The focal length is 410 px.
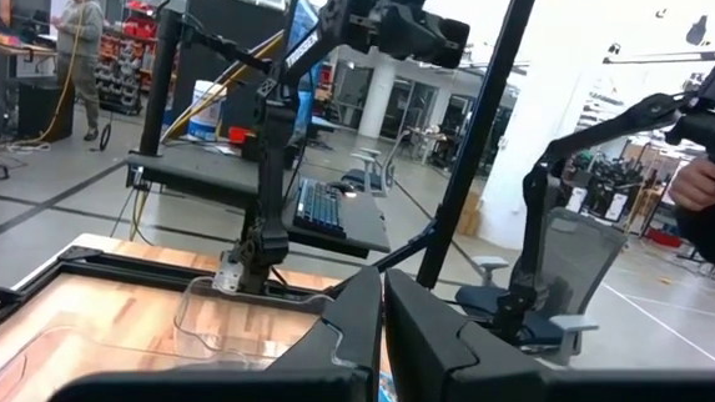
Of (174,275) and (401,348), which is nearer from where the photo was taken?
(401,348)

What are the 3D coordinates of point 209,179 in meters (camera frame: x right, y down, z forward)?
(-0.454, -0.066, 1.224)

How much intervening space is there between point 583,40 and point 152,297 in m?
4.14

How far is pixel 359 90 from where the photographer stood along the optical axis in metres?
4.69

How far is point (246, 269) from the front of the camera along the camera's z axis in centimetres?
79.9

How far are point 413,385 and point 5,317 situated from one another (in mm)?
822

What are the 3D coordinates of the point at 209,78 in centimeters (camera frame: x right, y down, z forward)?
(-58.8, -48.4, 159.2)

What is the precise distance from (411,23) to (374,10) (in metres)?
0.05

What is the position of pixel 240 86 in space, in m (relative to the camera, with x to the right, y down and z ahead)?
(-0.455, -0.440, 1.563)

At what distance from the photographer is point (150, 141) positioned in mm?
1170

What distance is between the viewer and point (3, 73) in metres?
3.48

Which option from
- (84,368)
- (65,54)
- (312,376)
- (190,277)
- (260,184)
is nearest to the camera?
(312,376)

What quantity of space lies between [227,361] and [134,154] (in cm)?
84.7

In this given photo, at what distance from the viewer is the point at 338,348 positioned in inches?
2.48

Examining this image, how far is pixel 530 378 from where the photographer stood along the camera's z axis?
0.124 ft

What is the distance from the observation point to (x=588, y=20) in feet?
12.13

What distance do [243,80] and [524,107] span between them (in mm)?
3176

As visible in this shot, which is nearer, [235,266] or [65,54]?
[235,266]

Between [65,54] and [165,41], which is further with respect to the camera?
[65,54]

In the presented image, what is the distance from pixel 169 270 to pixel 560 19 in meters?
4.12

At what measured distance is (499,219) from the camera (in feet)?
13.81

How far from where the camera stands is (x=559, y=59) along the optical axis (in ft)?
12.44

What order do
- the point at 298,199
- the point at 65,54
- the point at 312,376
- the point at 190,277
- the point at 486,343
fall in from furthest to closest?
the point at 65,54, the point at 298,199, the point at 190,277, the point at 486,343, the point at 312,376
